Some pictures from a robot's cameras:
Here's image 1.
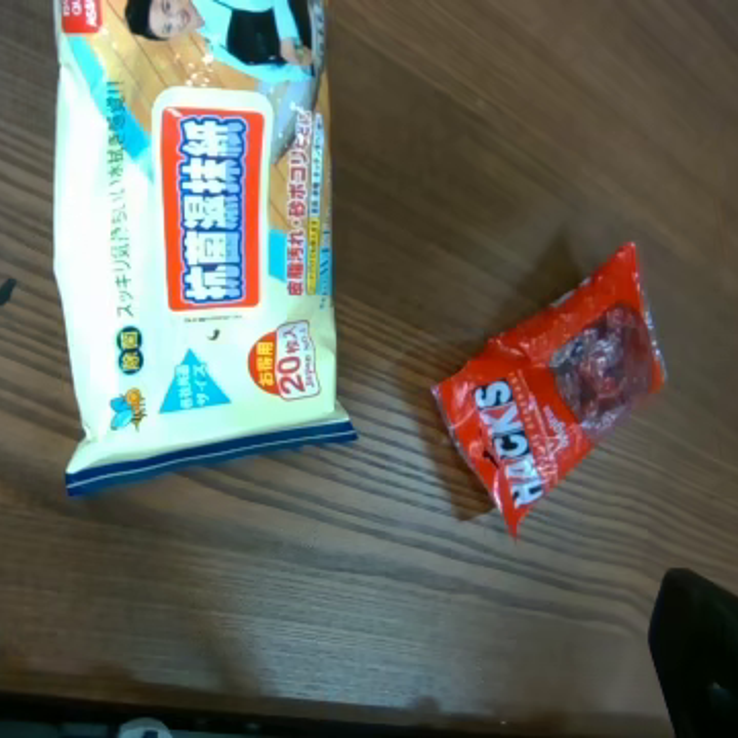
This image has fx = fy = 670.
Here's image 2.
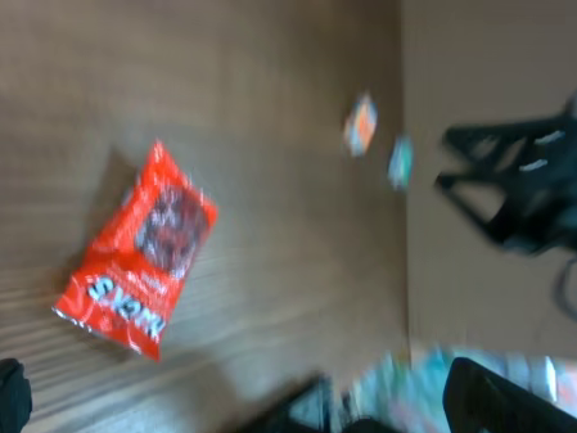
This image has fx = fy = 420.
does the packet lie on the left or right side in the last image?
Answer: left
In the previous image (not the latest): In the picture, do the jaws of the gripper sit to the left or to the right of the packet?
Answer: left
